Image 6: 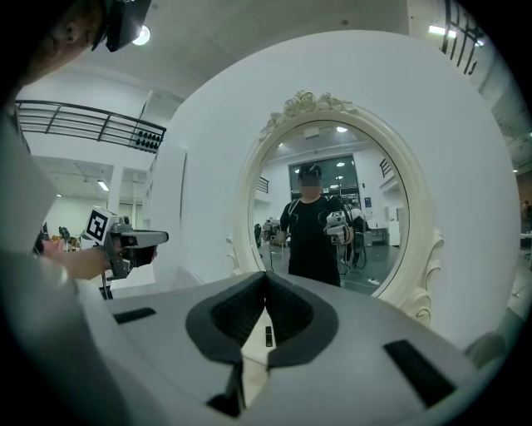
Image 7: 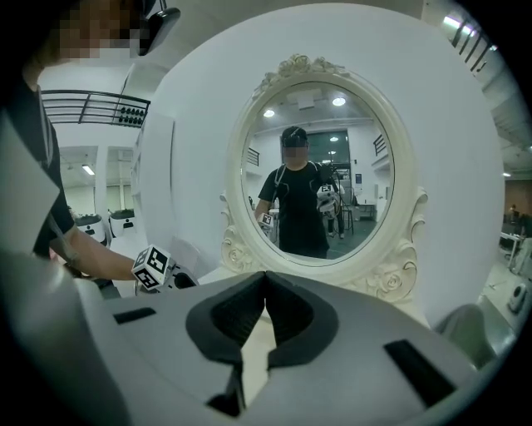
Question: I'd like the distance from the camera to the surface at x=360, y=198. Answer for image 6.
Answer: 27.7 centimeters

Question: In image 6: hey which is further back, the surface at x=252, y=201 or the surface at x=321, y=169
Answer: the surface at x=252, y=201

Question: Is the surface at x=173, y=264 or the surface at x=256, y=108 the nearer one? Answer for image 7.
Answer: the surface at x=173, y=264

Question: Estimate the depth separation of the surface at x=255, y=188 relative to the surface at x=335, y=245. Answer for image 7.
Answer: 9.4 centimeters

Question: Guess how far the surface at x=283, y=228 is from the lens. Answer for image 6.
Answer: 38.7 centimeters

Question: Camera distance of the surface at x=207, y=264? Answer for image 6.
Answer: 65.1 centimeters

